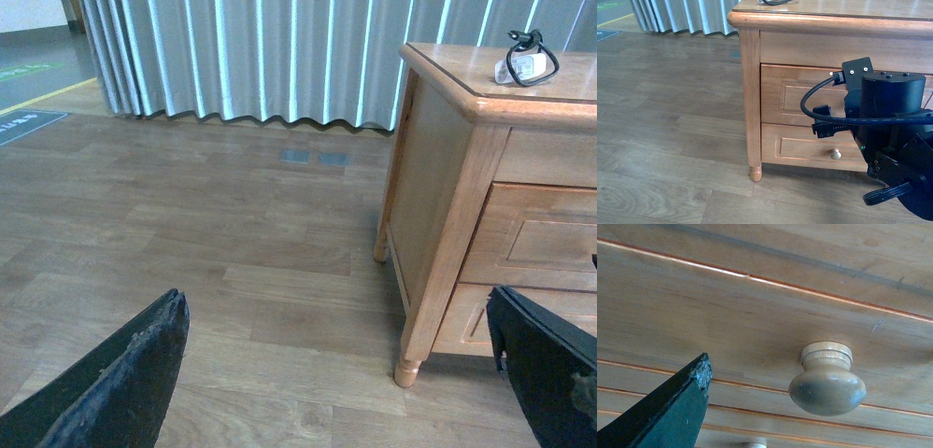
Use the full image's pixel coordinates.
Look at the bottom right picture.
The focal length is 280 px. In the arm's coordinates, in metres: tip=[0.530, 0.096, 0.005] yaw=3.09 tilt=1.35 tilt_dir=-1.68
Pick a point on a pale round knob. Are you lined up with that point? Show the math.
Pale round knob: pixel (827, 382)
Where the gripper would land if lowered vertically: (820, 359)
Error right in the image ≈ -0.001 m
Error up in the image ≈ -0.014 m
Image right, in the arm's axes = (cos(yaw), sin(yaw)) = (cos(3.09), sin(3.09)) = (-0.999, 0.052)
Image up, in the arm's axes = (-sin(yaw), cos(yaw)) = (-0.052, -0.999)
Move = error right × image right + error up × image up = -0.001 × (-0.999, 0.052) + (-0.014) × (-0.052, -0.999) = (0.002, 0.014) m
New position = tip + move = (0.530, 0.096) + (0.002, 0.014) = (0.532, 0.110) m
Distance to move = √(0.002² + 0.014²) = 0.014 m
Lined up (within 0.02 m)? 0.014 < 0.02, so yes
